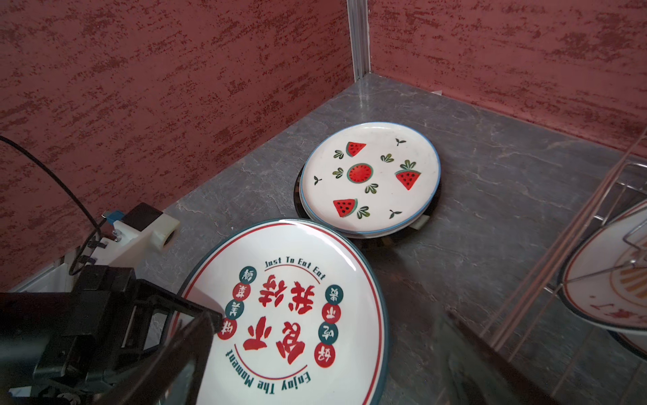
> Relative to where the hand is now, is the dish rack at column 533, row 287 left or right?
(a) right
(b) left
a
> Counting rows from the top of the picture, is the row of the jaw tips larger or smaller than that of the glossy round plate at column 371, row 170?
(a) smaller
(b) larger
b
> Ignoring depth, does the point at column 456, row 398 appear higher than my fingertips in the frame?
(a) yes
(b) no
b
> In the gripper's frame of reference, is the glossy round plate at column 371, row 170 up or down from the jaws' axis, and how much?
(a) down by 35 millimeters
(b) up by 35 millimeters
a
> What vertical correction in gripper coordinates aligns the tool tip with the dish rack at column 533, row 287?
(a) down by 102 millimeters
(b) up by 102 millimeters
a
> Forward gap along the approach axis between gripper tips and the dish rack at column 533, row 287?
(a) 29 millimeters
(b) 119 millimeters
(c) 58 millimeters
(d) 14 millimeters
b
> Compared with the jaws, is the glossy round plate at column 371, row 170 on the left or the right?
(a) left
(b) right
b
